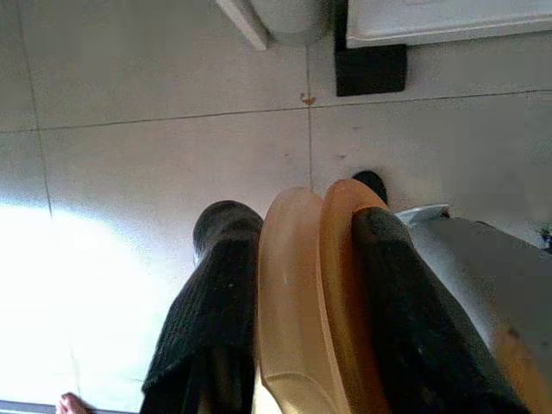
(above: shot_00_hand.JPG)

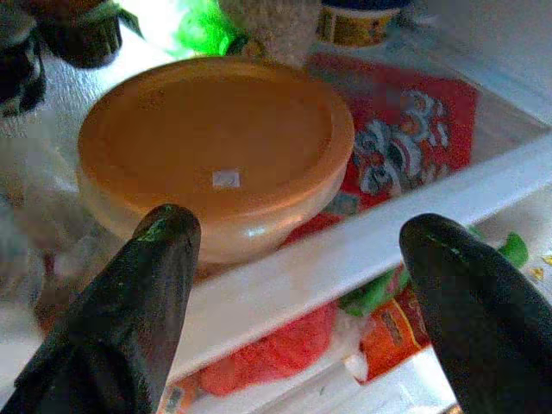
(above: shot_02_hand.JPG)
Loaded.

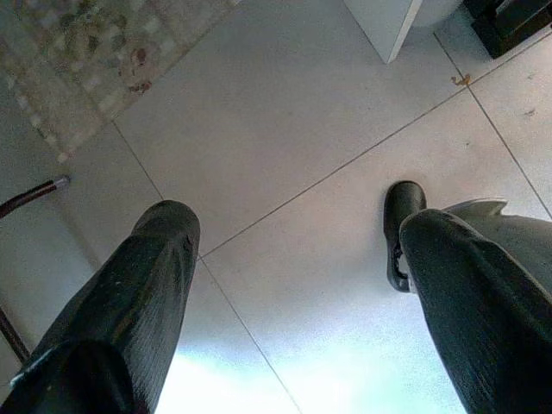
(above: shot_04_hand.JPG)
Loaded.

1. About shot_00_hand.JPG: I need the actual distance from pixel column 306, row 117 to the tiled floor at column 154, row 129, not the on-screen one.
The distance is about 30.6 centimetres.
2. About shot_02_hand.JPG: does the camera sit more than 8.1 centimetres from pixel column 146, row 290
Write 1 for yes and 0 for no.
0
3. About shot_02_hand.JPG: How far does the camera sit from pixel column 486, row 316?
Close to 6.5 centimetres.
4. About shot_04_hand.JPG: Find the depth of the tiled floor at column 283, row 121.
Looks like 64.1 centimetres.
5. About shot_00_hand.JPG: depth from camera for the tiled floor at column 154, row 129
I'd say 69.6 centimetres.
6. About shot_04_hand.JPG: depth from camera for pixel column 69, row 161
Looks like 75.9 centimetres.
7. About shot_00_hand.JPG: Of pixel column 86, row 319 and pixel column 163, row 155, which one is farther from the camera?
Pixel column 86, row 319 is deeper.
